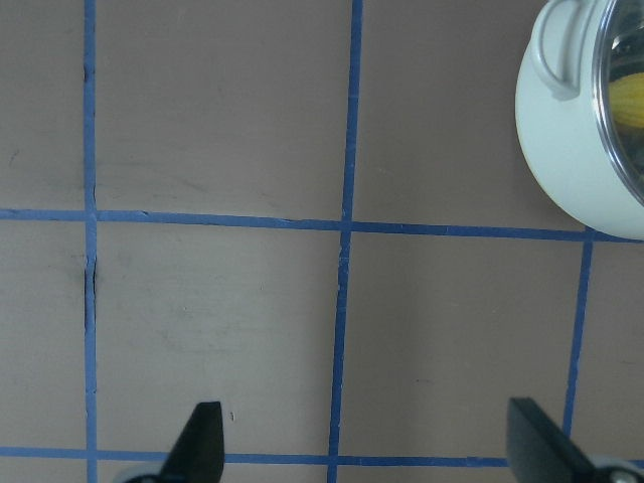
How far the fingers are from the pot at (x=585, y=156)? Tell me briefly. Answer: It's 10.7 in.
